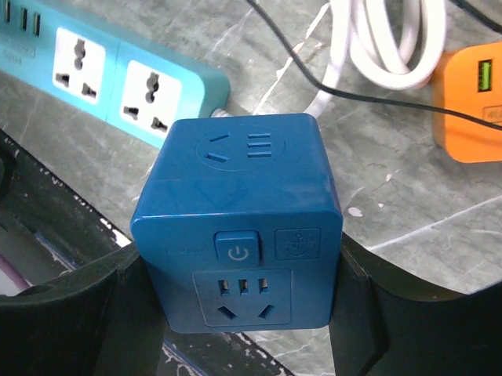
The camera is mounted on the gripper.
**If the image were rotated 90 degrees clockwise, would the dark blue cube plug adapter be above or below the light blue power strip?**
below

**If one sentence says the light blue power strip is not left of centre and another says the light blue power strip is not right of centre, which sentence is wrong, the first or the second?**
the first

**Would the dark blue cube plug adapter need a longer hook than the light blue power strip to pull it in to the camera?**
no

